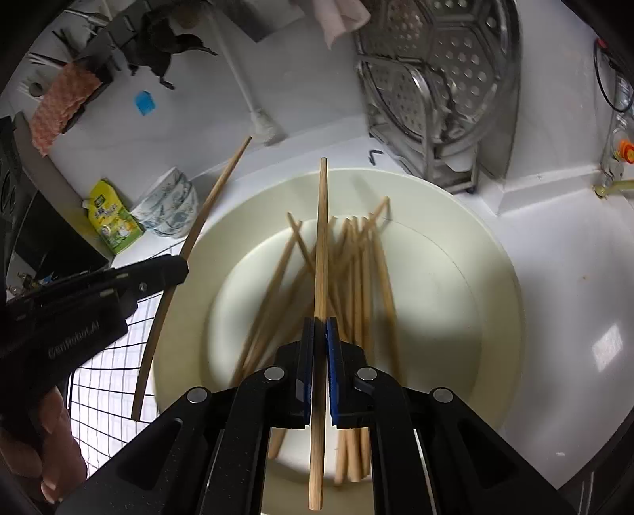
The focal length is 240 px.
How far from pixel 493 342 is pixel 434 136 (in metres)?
0.202

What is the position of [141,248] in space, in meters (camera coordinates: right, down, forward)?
(-0.390, -0.047, 0.434)

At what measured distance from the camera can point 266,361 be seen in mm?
199

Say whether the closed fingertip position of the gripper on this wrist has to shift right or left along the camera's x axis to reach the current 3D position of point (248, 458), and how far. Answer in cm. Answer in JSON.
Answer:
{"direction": "left", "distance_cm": 1.7}

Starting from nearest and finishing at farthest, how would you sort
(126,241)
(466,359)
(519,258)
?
(466,359) < (519,258) < (126,241)

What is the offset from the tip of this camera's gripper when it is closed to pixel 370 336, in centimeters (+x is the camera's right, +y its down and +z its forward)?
(4.0, 1.6, 5.5)

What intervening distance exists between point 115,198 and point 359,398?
0.612m

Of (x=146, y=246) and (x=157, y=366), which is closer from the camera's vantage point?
(x=157, y=366)

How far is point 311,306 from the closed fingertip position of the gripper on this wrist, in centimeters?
8.9

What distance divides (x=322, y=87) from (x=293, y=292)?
13.98 inches

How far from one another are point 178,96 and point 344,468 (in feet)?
1.772

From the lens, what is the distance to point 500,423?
3.22 inches

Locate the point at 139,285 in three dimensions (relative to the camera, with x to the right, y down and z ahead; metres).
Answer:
(-0.096, 0.008, 0.104)

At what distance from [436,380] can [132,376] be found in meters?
0.383

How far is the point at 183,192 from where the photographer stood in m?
0.344

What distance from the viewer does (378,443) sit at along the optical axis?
0.049m

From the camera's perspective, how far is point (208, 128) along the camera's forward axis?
0.359 m

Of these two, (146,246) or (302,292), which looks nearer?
(302,292)

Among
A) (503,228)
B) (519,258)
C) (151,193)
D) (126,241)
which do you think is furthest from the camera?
(126,241)

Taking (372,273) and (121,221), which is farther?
(121,221)

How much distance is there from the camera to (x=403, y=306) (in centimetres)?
19.4

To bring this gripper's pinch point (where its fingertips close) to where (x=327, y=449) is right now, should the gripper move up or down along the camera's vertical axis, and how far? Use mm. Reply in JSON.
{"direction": "down", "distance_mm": 98}

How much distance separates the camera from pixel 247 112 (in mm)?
351

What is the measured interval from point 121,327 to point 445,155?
0.287 metres

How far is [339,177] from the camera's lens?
232 millimetres

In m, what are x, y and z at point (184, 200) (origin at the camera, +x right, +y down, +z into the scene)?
(-0.220, -0.115, 0.348)

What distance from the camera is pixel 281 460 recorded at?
0.146m
